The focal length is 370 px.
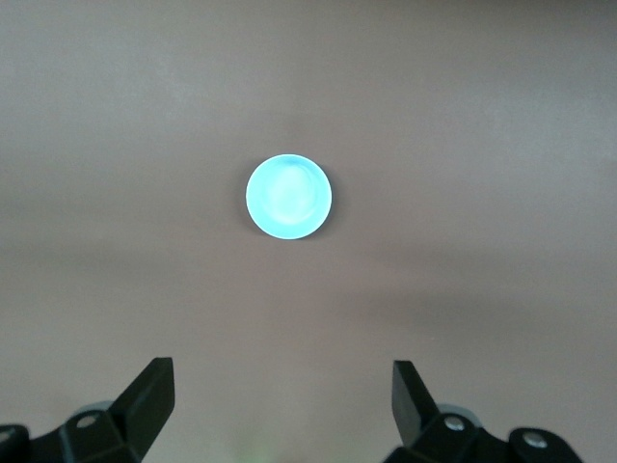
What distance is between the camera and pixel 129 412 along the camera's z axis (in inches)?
4.46

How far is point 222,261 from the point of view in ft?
1.930

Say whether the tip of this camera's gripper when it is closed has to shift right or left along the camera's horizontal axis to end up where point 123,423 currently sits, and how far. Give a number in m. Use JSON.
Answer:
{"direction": "left", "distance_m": 0.046}

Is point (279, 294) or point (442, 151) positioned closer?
point (442, 151)

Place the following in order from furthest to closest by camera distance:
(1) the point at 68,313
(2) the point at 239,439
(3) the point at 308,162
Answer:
(2) the point at 239,439 → (1) the point at 68,313 → (3) the point at 308,162

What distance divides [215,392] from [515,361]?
0.511 m

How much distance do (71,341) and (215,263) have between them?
28.4 cm

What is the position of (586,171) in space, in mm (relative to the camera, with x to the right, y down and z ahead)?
(415, -93, 556)

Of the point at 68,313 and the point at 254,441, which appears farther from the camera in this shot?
the point at 254,441

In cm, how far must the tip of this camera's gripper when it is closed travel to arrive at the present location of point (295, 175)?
42.0

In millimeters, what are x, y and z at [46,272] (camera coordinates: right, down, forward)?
(-423, 63, 592)

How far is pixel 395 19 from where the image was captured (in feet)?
1.683

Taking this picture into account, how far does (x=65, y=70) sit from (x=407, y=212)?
53.9 cm

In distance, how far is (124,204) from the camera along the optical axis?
1.867 ft

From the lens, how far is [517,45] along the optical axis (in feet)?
1.705

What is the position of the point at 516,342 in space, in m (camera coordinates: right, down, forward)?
(0.341, 0.182, 0.614)

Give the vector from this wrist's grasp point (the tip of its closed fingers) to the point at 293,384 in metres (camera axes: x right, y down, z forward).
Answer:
(-0.019, 0.198, 0.470)

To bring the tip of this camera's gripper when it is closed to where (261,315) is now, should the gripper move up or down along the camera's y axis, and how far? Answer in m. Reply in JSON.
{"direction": "down", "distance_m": 0.075}

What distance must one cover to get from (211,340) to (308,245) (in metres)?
0.227

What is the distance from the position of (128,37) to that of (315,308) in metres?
0.484

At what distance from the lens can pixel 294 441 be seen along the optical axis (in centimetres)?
65.8

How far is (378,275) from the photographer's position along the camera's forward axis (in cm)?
59.2

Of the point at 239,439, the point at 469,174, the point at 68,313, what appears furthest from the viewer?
the point at 239,439

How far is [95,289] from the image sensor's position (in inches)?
23.56

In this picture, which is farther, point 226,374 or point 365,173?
point 226,374

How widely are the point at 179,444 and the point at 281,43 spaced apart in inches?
26.97

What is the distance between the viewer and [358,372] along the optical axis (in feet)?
2.062
